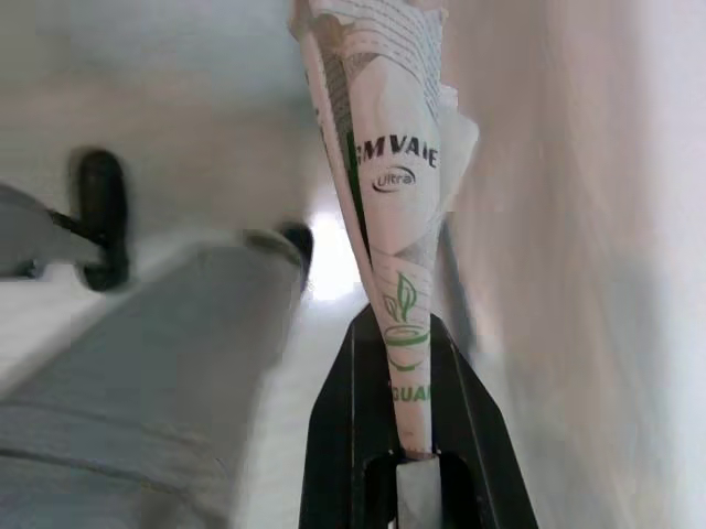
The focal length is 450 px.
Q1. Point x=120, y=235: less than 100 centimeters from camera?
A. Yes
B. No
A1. A.

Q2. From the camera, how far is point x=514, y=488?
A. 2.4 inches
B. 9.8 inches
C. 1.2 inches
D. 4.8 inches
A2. A.

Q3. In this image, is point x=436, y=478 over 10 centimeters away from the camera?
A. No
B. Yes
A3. A.

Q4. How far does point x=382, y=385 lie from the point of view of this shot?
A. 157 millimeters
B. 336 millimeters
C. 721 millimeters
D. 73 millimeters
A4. D.

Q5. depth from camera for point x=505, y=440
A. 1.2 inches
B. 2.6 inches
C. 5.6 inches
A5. B.

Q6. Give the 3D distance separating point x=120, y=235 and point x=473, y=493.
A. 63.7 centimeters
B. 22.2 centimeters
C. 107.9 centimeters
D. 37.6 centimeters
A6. A.

